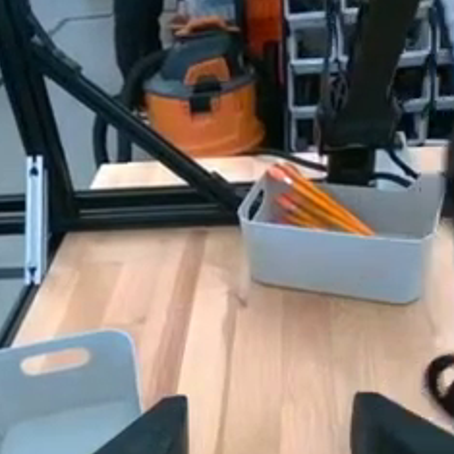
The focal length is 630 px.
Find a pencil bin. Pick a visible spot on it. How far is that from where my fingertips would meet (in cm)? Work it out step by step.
Where the fingertips would meet: at (268, 417), depth ≈ 10.9 cm
Pencil bin: at (356, 267), depth ≈ 60.8 cm
Forward = object depth − fingertip depth = 60.8 − 10.9 = 49.9 cm
Right of the fingertips ≈ 13.4 cm
Down from the fingertips ≈ -6.1 cm
Straight-line distance = √(forward² + right² + down²) = √(49.9² + 13.4² + (-6.1)²) = 52.0 cm
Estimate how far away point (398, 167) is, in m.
0.732
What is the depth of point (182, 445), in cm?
9.0
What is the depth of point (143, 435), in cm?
8.6
